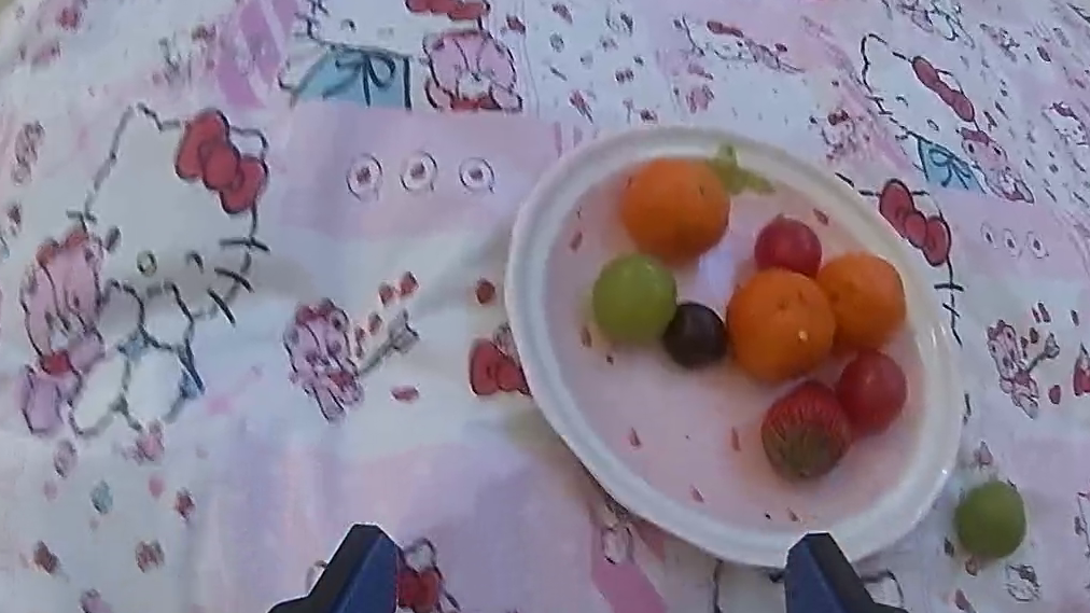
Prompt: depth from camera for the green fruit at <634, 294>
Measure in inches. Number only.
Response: 9.4

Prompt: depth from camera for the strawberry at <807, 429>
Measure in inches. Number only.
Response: 8.8

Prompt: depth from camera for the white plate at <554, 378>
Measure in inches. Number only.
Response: 8.4

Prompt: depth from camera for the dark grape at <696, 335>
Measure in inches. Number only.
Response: 9.7

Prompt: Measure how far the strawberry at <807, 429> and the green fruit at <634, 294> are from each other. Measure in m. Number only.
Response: 0.078

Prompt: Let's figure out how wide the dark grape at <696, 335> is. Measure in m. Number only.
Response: 0.026

